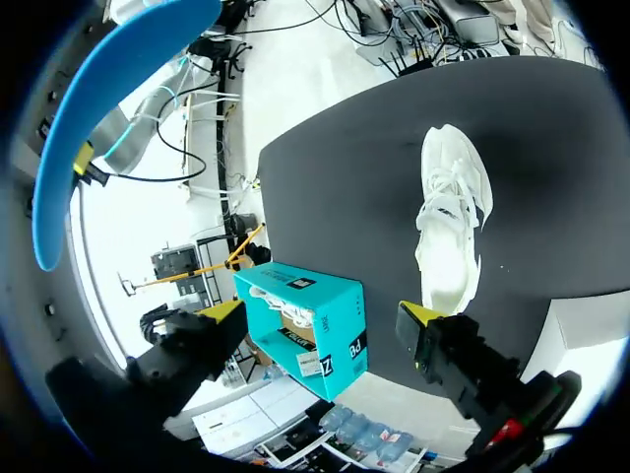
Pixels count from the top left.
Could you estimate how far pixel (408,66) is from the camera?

approx. 75.1 cm

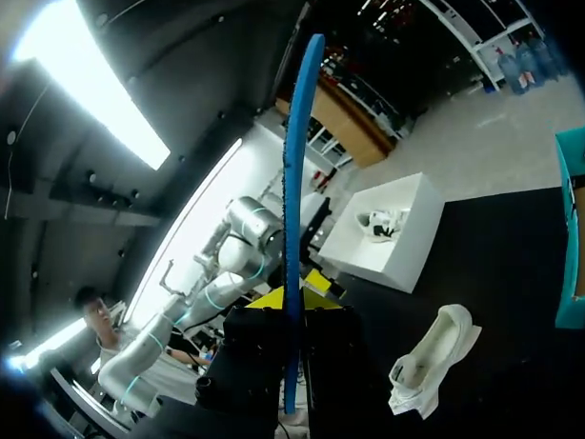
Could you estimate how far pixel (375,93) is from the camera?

approx. 265.7 cm

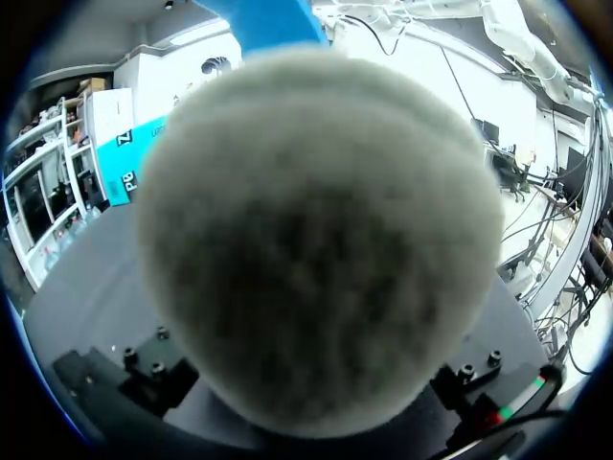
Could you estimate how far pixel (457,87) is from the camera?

approx. 234.1 cm

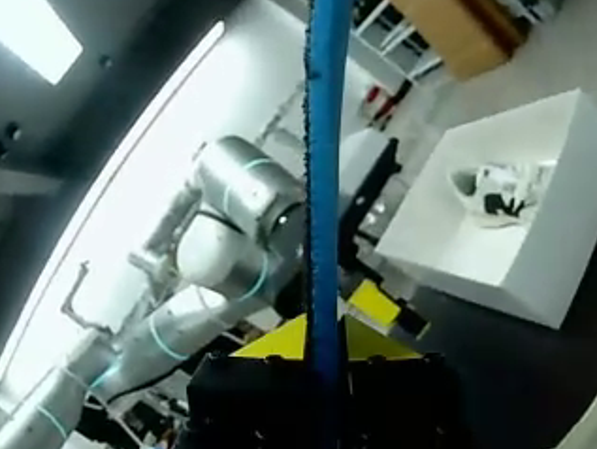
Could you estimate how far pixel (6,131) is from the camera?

approx. 303.1 cm

